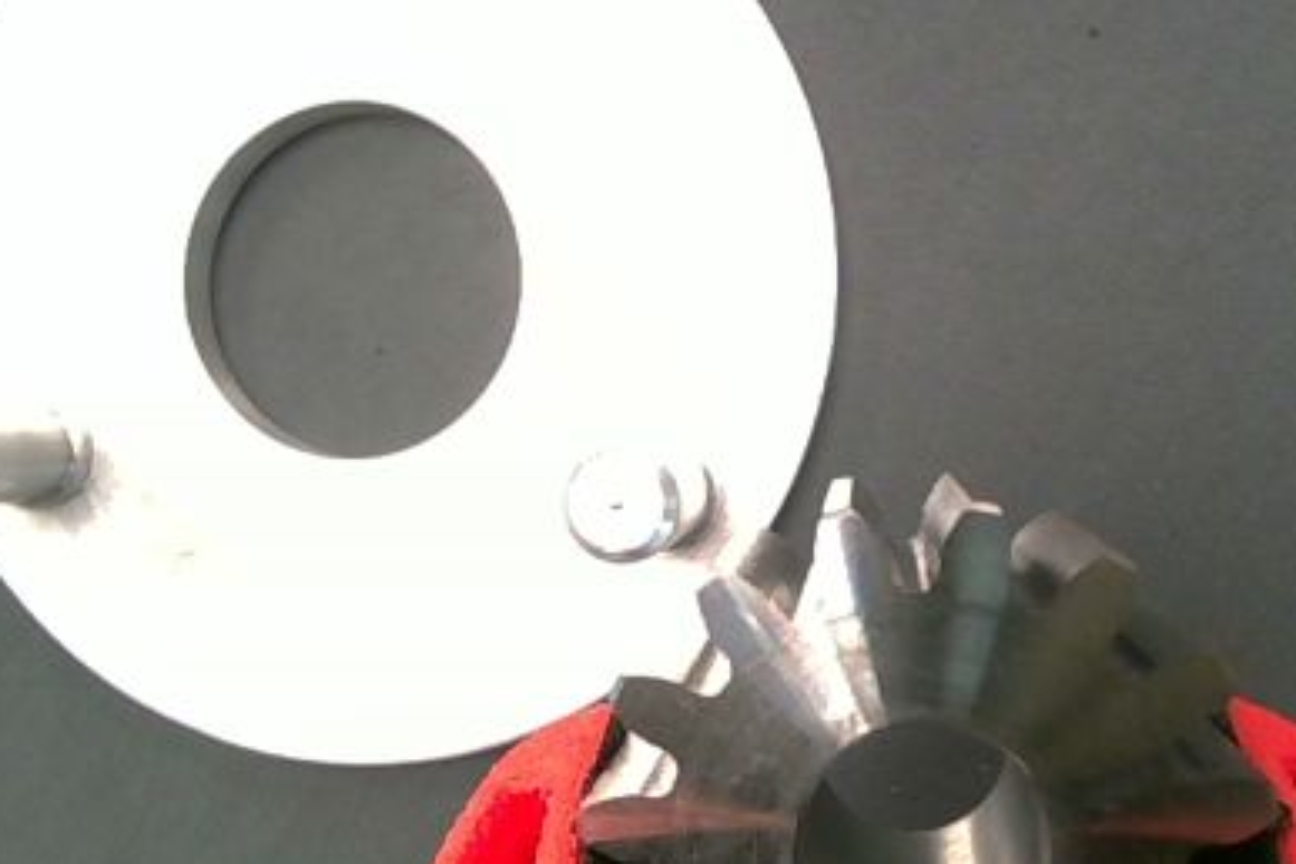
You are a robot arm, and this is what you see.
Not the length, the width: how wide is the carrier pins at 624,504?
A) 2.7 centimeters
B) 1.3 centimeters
B)
